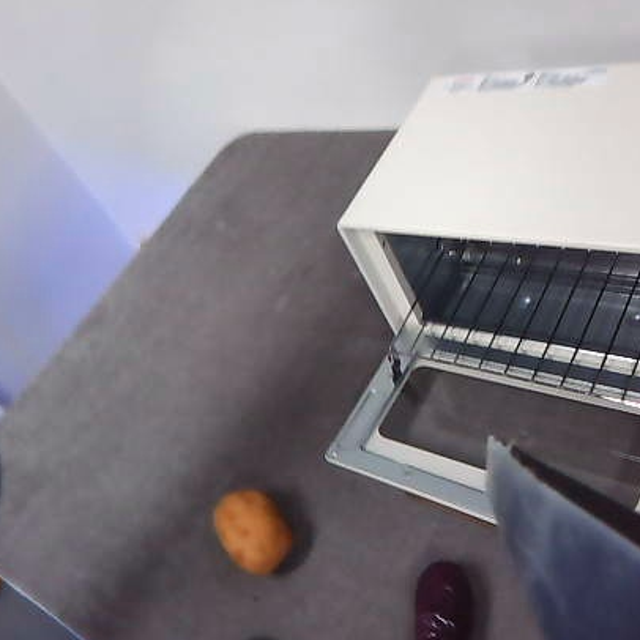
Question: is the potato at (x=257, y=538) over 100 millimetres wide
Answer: No

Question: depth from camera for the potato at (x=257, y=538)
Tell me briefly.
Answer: Somewhere near 636 millimetres.

